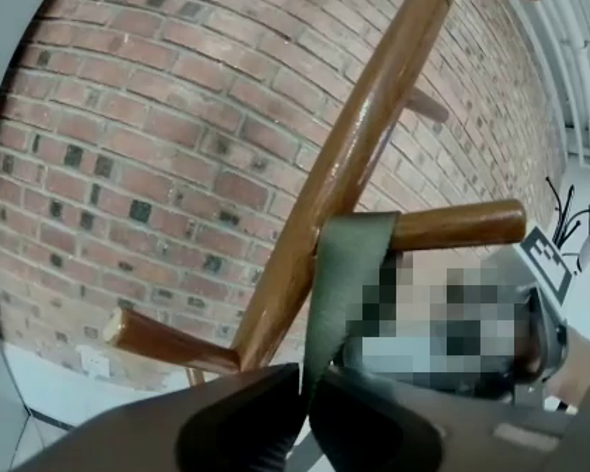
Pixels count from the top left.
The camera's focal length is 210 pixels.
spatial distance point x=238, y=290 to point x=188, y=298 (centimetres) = 11.8
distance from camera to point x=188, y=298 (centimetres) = 45.4
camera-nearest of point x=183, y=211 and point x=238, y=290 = point x=183, y=211
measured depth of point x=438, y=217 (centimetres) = 9.4
